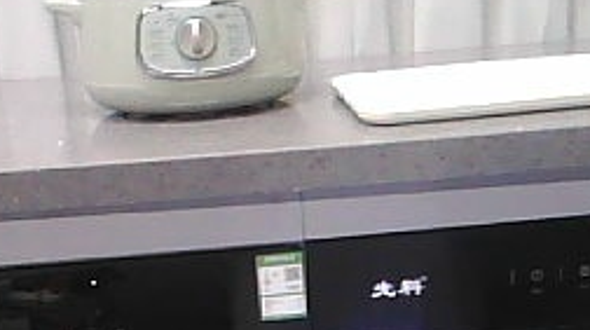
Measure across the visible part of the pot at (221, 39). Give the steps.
Actual span ~ 23.4 cm
Edges: (81, 50), (303, 34)
Span in the image = sqrt((303 - 81)**2 + (50 - 34)**2) = 223 px
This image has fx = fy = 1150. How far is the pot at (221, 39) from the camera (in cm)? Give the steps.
Distance from the camera = focal length * actual span / span in the image = 1150 * 23.4 / 223 = 120.7 cm
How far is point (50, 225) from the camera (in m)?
1.047
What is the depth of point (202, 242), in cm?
106.7
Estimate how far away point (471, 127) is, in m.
1.097
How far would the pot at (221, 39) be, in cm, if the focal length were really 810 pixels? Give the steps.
Distance from the camera = focal length * actual span / span in the image = 810 * 23.4 / 223 = 85.0 cm
